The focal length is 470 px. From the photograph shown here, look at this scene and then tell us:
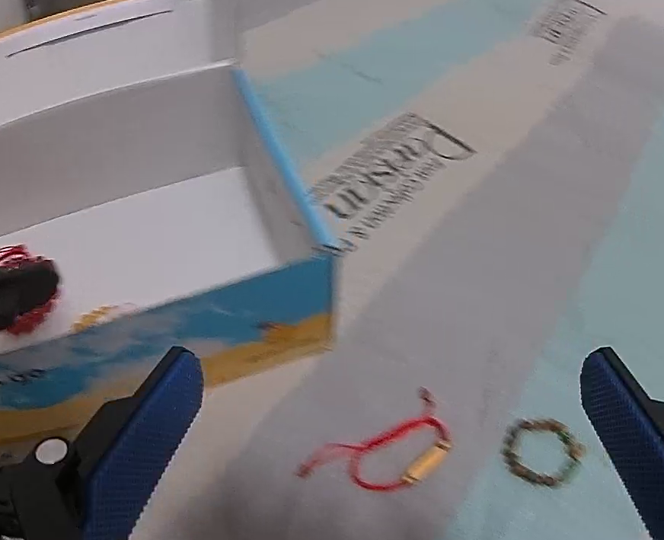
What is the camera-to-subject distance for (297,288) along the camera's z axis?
0.27 metres

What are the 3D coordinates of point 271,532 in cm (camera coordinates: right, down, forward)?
(-4.4, 17.2, 27.2)

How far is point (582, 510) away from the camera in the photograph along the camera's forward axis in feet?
0.90

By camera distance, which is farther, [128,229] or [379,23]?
[379,23]

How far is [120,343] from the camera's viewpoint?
0.24 m

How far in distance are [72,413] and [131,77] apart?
437 millimetres

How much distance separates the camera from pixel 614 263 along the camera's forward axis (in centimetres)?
41.8

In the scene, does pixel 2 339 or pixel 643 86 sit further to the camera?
pixel 643 86

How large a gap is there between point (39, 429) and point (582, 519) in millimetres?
398

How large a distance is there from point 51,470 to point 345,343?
298 millimetres

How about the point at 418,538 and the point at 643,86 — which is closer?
the point at 418,538

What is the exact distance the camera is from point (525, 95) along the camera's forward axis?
0.59 metres

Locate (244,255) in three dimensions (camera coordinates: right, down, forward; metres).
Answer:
(-0.076, -0.012, 0.400)

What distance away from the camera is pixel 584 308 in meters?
0.39

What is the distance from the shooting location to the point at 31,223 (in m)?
0.41

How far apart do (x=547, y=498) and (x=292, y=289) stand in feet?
0.76

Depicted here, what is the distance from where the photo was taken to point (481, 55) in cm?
64.8
